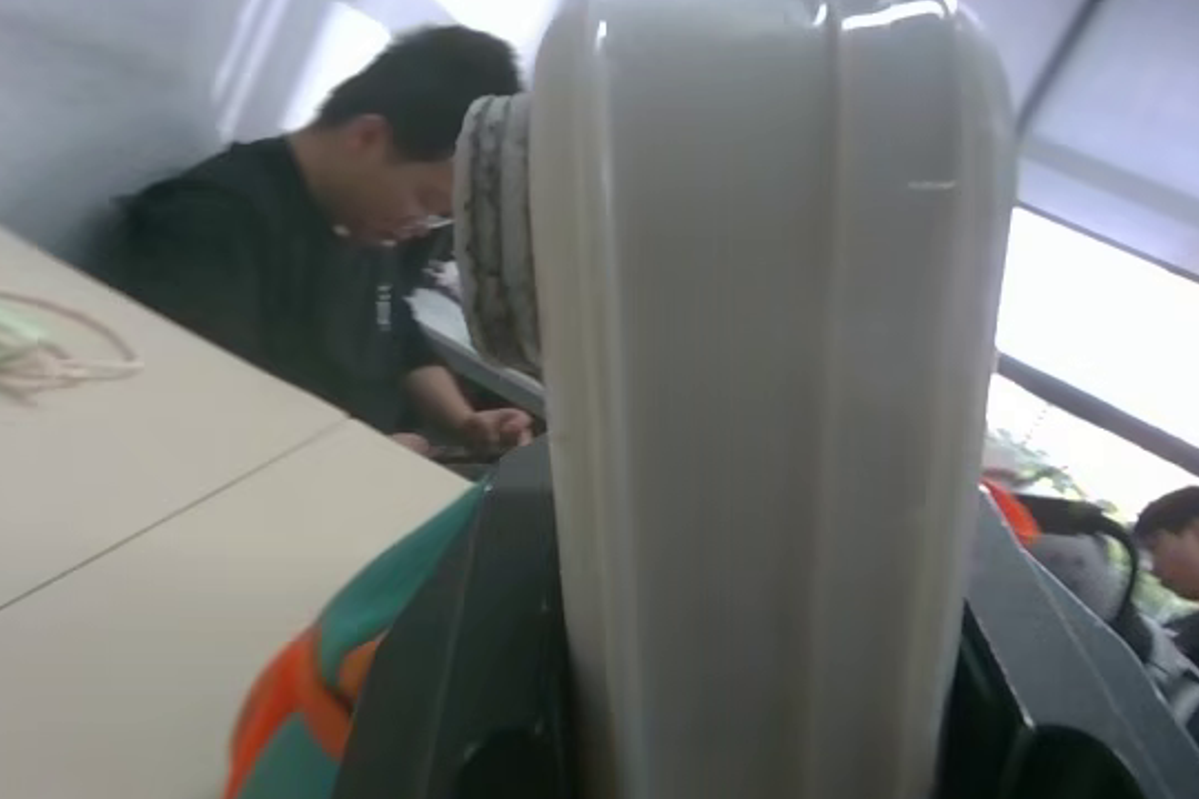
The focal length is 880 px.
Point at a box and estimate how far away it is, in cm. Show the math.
Position in the image: (784, 418)
Opposite edges: (551, 447), (980, 447)
Span in the image = 980 − 551 = 429 px
Physical span ≈ 2.8 cm
Depth = focal length × physical span / span in the image = 880 × 2.8 / 429 = 5.7 cm
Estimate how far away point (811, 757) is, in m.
0.059
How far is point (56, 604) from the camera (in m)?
0.392
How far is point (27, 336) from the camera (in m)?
0.563
